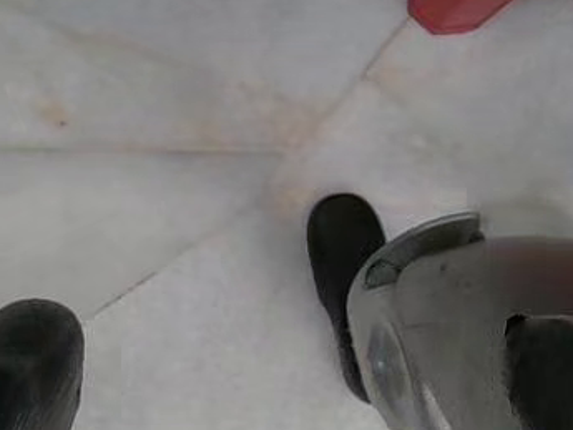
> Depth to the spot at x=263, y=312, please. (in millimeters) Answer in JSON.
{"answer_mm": 627}
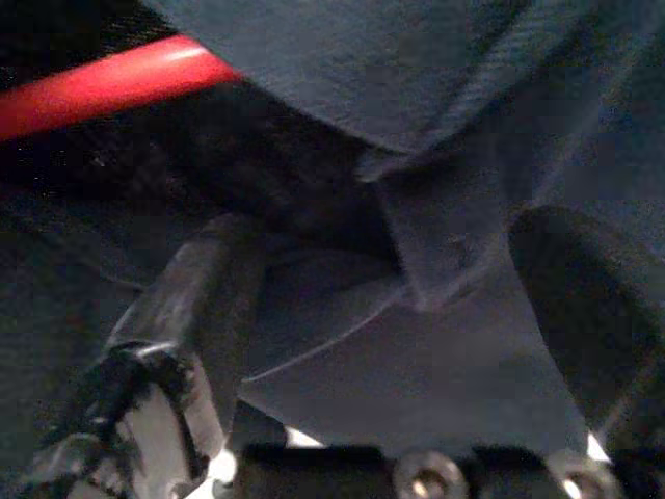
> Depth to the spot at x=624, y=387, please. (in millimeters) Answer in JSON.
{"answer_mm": 62}
